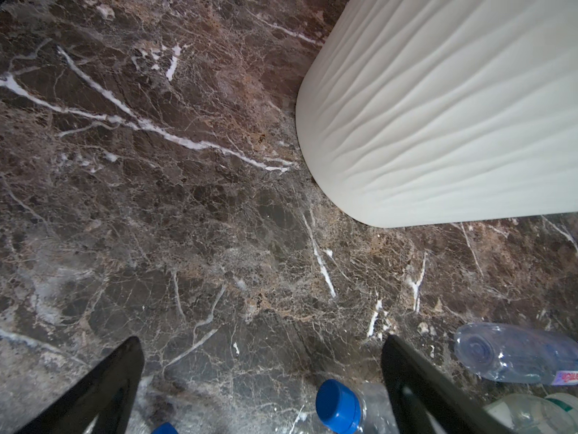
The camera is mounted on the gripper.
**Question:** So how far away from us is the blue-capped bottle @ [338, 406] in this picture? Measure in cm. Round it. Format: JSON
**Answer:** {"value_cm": 18}

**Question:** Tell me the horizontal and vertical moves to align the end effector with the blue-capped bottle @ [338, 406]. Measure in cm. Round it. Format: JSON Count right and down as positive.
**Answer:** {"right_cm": 6, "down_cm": 12}

